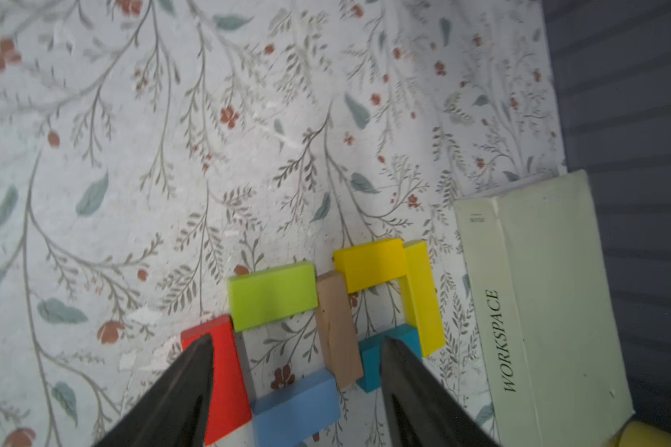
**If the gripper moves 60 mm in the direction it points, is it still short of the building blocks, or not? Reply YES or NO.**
YES

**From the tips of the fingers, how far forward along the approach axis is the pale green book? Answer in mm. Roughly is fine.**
146 mm

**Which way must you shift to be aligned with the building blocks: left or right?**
right

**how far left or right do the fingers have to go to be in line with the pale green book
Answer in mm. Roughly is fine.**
right: 250 mm

